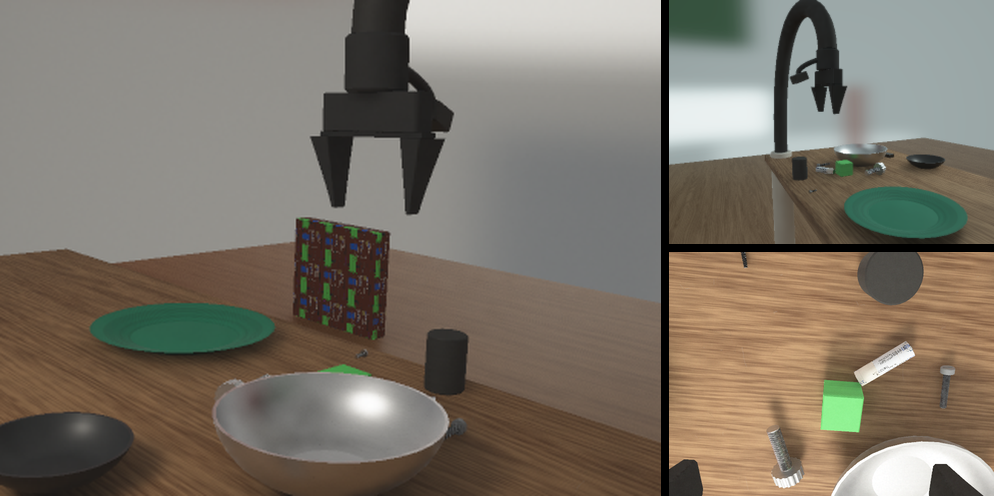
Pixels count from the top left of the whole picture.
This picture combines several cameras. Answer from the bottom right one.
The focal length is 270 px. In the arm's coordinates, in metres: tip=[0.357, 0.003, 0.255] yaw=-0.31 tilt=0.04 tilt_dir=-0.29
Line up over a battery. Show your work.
Battery: pixel (884, 363)
Going straight down, the gripper lands at: (824, 345)
Error right in the picture ≈ 0.064 m
Error up in the picture ≈ -0.015 m
Picture right, in the arm's axes = (cos(yaw), sin(yaw)) = (cos(-0.31), sin(-0.31)) = (0.952, -0.305)
Picture up, in the arm's axes = (-sin(yaw), cos(yaw)) = (0.305, 0.952)
Move = error right × picture right + error up × picture up = 0.064 × (0.952, -0.305) + (-0.015) × (0.305, 0.952) = (0.056, -0.034) m
New position = tip + move = (0.357, 0.003) + (0.056, -0.034) = (0.413, -0.031) m
Distance to move = √(0.056² + (-0.034)²) = 0.066 m
Lined up before moving (within 0.02 m)? 0.066 ≥ 0.02, so no
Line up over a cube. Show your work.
Cube: pixel (841, 406)
Going straight down, the gripper lands at: (824, 345)
Error right in the picture ≈ 0.019 m
Error up in the picture ≈ -0.053 m
Picture right, in the arm's axes = (cos(yaw), sin(yaw)) = (cos(-0.31), sin(-0.31)) = (0.952, -0.305)
Picture up, in the arm's axes = (-sin(yaw), cos(yaw)) = (0.305, 0.952)
Move = error right × picture right + error up × picture up = 0.019 × (0.952, -0.305) + (-0.053) × (0.305, 0.952) = (0.002, -0.056) m
New position = tip + move = (0.357, 0.003) + (0.002, -0.056) = (0.359, -0.053) m
Distance to move = √(0.002² + (-0.056)²) = 0.056 m
Lined up before moving (within 0.02 m)? 0.056 ≥ 0.02, so no
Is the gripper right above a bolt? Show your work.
Bolt: pixel (744, 259)
Going straight down, the gripper lands at: (824, 345)
Error right in the picture ≈ -0.075 m
Error up in the picture ≈ 0.086 m
Picture right, in the arm's axes = (cos(yaw), sin(yaw)) = (cos(-0.31), sin(-0.31)) = (0.952, -0.305)
Picture up, in the arm's axes = (-sin(yaw), cos(yaw)) = (0.305, 0.952)
Move = error right × picture right + error up × picture up = -0.075 × (0.952, -0.305) + 0.086 × (0.305, 0.952) = (-0.045, 0.105) m
New position = tip + move = (0.357, 0.003) + (-0.045, 0.105) = (0.312, 0.108) m
Distance to move = √((-0.045)² + 0.105²) = 0.114 m
Lined up (within 0.02 m)? 0.114 ≥ 0.02, so no
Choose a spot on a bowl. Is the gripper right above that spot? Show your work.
Bowl: pixel (910, 468)
Going straight down, the gripper lands at: (824, 345)
Error right in the picture ≈ 0.111 m
Error up in the picture ≈ -0.163 m
Picture right, in the arm's axes = (cos(yaw), sin(yaw)) = (cos(-0.31), sin(-0.31)) = (0.952, -0.305)
Picture up, in the arm's axes = (-sin(yaw), cos(yaw)) = (0.305, 0.952)
Move = error right × picture right + error up × picture up = 0.111 × (0.952, -0.305) + (-0.163) × (0.305, 0.952) = (0.056, -0.189) m
New position = tip + move = (0.357, 0.003) + (0.056, -0.189) = (0.413, -0.186) m
Distance to move = √(0.056² + (-0.189)²) = 0.197 m
Lined up (within 0.02 m)? 0.197 ≥ 0.02, so no
